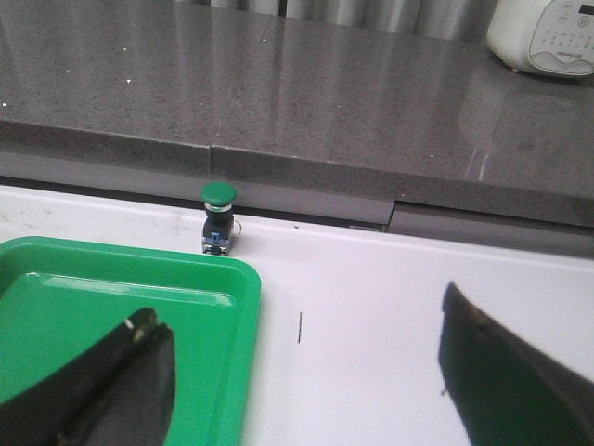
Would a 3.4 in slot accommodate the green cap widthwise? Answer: yes
